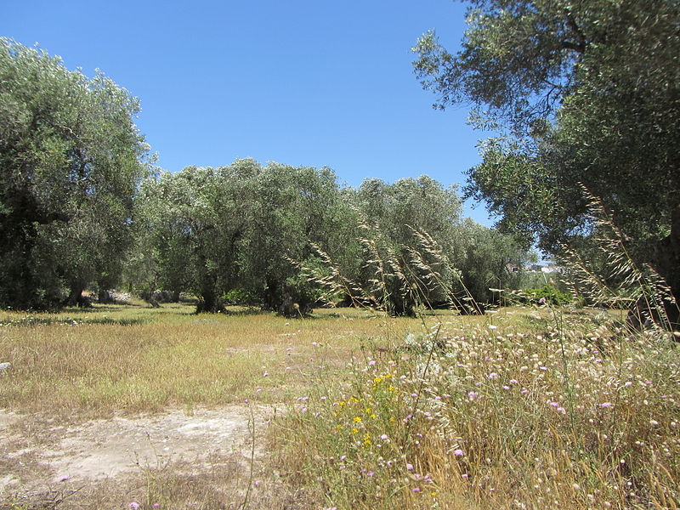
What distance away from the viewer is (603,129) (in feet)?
24.8

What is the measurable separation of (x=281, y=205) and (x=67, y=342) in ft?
59.8

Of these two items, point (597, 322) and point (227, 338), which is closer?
point (597, 322)

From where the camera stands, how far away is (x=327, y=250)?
2858 centimetres

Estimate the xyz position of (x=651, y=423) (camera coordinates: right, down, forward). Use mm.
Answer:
(2324, 1259, 3117)

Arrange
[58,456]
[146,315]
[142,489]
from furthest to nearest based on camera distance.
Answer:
[146,315] > [58,456] > [142,489]

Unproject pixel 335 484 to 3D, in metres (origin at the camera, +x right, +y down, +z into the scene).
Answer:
(-0.04, 1.84, 3.36)

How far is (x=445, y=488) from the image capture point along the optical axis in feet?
10.0

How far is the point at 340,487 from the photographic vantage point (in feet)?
10.8

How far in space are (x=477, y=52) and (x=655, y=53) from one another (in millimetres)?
4524

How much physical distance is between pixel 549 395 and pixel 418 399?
117cm

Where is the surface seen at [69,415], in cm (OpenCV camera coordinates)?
(-412, 244, 637)

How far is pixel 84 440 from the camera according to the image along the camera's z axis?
5367 mm

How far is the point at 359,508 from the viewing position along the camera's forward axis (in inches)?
123

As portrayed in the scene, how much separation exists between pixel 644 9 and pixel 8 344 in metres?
15.8

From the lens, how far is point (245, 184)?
29906 millimetres

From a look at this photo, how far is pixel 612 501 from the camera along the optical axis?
8.50 feet

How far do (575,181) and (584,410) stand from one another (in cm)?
704

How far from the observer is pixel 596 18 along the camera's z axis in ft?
23.6

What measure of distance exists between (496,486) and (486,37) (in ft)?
29.9

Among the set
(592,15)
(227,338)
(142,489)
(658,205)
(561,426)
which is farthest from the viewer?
(227,338)

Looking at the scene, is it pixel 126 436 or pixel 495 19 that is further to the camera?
pixel 495 19

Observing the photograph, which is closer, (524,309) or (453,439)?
(453,439)
